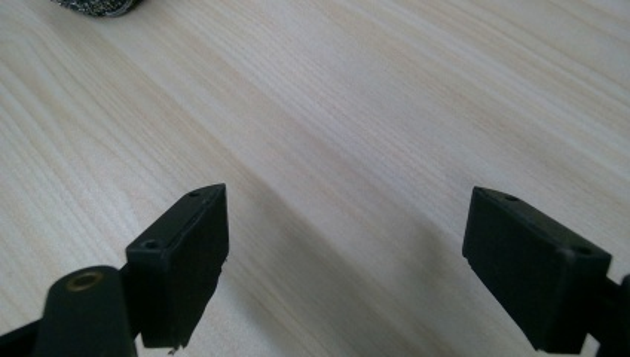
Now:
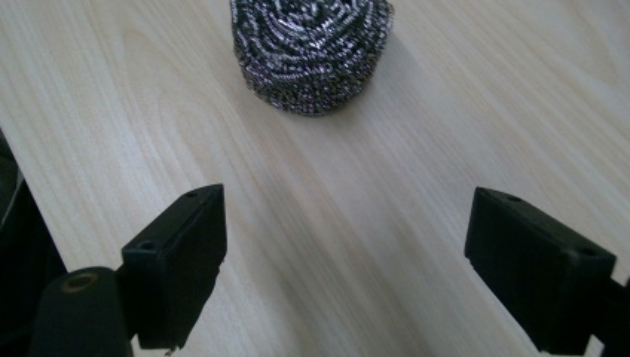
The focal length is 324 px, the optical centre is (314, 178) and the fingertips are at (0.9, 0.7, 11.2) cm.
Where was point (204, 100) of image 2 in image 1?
[20, 27]
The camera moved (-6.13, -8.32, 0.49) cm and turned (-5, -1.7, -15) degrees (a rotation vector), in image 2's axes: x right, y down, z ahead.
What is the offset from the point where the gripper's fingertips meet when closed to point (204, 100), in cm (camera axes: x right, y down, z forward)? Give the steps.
Same point in image 1: (20, 27)
Lens distortion: small
Without the rotation = (20, 27) rotated by (5, 1.7, 15) degrees = (75, -78)
Shift in y = -78 - 100 = -178 px
Pixels from centre = -78 - 178 = -256 px
Depth = (focal length · move down - pixels from centre · move ahead) / shift = (324 · (-8.32) - (-256) · 0.49) / (-178) = (-2695.68 - (-125.44)) / (-178) = -2570.24 / (-178) = 14.4 cm
Right of the camera = (x - centre x) · depth / focal length = (204 - 314) · 14.4 / 324 = -4.9 cm
Down from the camera = (y - centre y) · depth / focal length = (100 - 178) · 14.4 / 324 = -3.5 cm
From the fingertips = (right, down, depth) - fingertips = (-4.9, -3.5, 14.4) - (0.9, 0.7, 11.2) = (-5.8, -4.2, 3.2) cm
Would closing now pinch that exact spot? no
